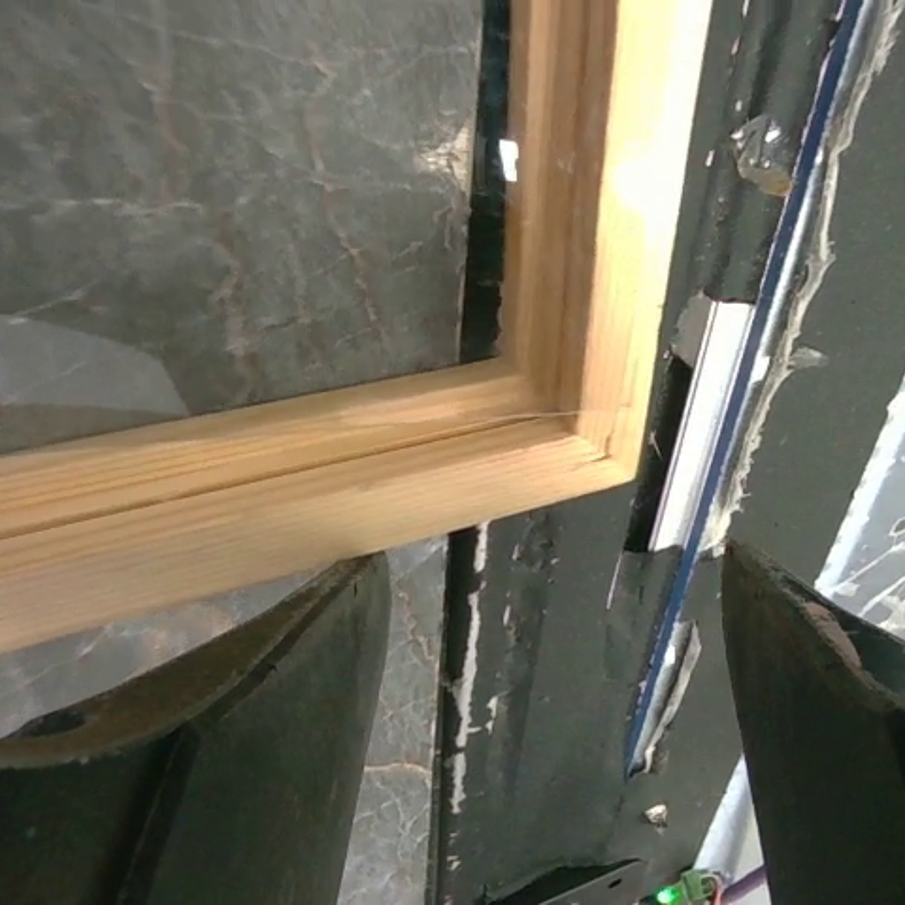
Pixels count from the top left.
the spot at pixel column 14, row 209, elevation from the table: 0 centimeters
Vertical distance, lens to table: 12 centimeters
